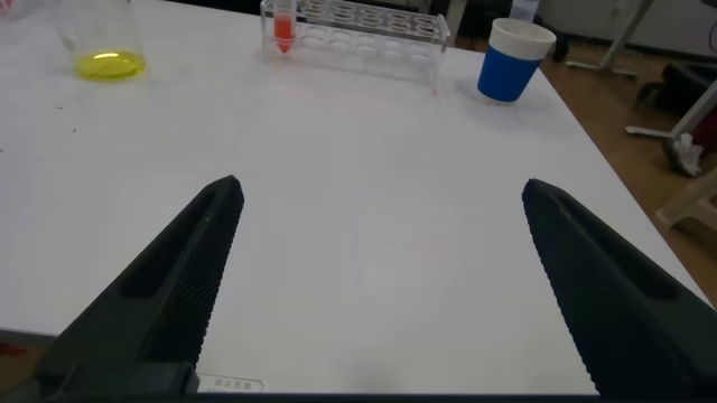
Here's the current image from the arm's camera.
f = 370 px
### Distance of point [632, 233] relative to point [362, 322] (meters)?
My estimate is 0.286 meters.

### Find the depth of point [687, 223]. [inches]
I'd estimate 60.3 inches.

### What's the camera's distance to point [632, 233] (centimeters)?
Its depth is about 34.7 centimeters.

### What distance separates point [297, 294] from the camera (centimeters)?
Its depth is about 25.3 centimeters.

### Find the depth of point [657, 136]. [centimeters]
205.4 centimeters or so.

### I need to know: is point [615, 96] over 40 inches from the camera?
yes

